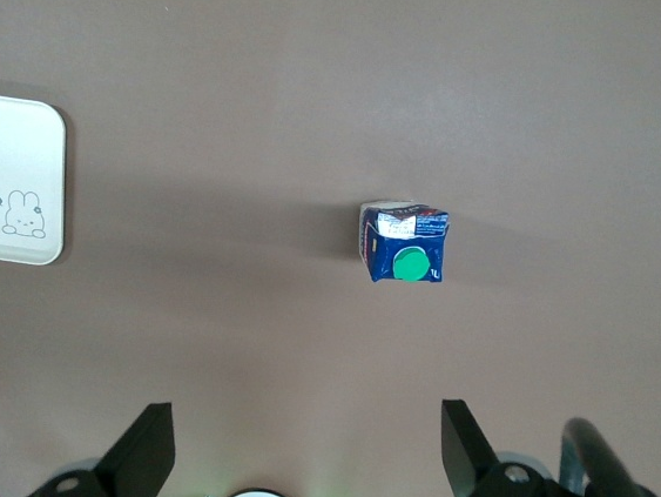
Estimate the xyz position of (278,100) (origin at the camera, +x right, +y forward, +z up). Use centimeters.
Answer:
(-6.6, 58.2, 19.0)

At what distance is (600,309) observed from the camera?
0.62 m

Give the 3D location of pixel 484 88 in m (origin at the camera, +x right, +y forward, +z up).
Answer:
(0.195, 0.568, 0.202)

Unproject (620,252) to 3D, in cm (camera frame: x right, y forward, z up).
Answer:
(39.4, 60.6, -0.5)

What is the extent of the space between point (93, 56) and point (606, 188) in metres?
0.69

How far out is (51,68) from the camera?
0.58 meters

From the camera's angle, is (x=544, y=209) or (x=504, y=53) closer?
(x=504, y=53)

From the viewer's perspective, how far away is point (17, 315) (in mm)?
660

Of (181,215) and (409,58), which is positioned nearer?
(409,58)

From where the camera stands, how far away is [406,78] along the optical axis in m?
0.57

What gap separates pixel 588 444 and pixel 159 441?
289mm

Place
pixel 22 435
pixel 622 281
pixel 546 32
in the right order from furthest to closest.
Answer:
pixel 22 435 → pixel 622 281 → pixel 546 32

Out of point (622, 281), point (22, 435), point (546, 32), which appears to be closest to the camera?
point (546, 32)

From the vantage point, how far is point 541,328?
0.63 m

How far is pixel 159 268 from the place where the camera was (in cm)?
63.7

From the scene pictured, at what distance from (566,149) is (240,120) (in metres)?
0.42

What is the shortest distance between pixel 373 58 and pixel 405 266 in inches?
11.69

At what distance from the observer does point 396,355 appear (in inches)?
25.64

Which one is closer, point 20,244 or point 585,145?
point 585,145

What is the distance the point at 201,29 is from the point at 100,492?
0.58m

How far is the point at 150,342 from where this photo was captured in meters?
0.66

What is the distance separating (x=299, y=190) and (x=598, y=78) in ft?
1.33

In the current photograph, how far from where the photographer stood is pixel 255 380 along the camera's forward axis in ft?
2.19
